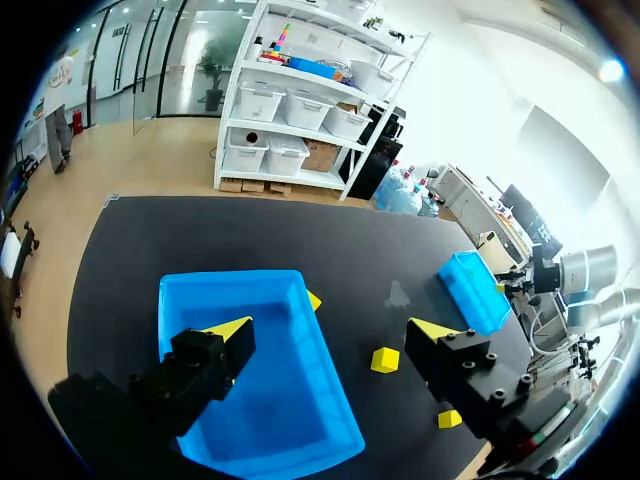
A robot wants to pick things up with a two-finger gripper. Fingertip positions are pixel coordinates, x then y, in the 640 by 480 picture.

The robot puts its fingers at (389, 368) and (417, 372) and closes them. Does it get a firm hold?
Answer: No

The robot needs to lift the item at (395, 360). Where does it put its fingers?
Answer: [[371, 338], [392, 384]]

